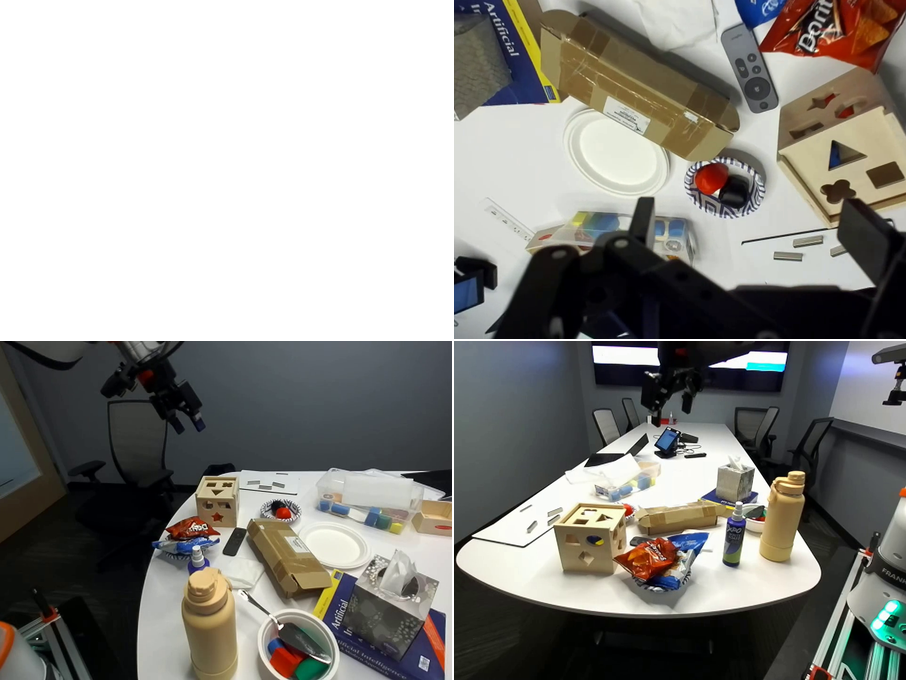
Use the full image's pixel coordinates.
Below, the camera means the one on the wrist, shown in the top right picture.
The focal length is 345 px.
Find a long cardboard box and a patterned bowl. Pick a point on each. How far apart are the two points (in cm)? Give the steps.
Long cardboard box: pixel (641, 84), depth ≈ 49.0 cm
Patterned bowl: pixel (702, 200), depth ≈ 68.4 cm
Gap in the image plane ≈ 20.6 cm
Depth gap = 68.4 - 49.0 = 19.4 cm
Total distance = √(gap in the image plane² + depth gap²) = √(20.6² + 19.4²) = 28.3 cm
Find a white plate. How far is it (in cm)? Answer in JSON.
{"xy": [617, 150], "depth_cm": 69.2}
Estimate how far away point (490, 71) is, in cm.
53.4
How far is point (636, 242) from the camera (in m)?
0.116
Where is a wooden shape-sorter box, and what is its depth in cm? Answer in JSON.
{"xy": [852, 155], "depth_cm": 43.8}
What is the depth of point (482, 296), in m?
1.141
